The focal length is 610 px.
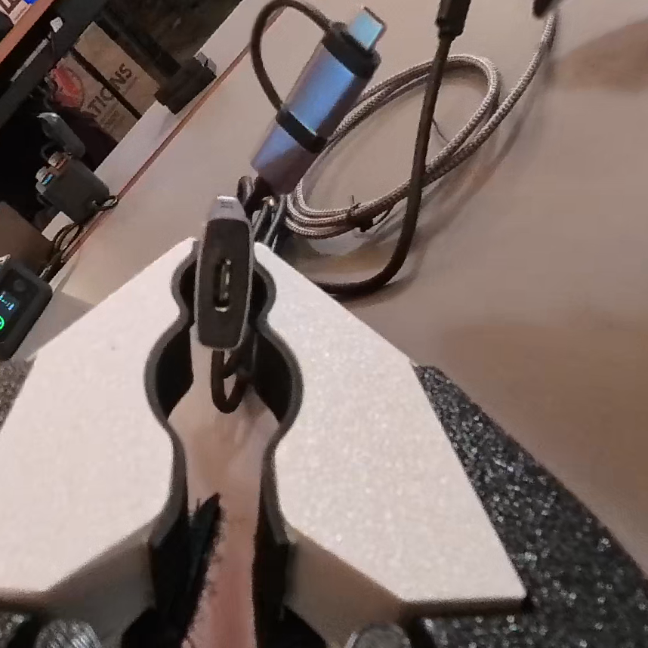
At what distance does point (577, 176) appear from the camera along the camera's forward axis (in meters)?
0.207

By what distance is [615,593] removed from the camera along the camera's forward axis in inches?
2.82

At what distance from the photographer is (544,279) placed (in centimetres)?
19.0

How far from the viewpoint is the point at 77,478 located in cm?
7.2

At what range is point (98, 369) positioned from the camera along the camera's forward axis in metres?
0.089
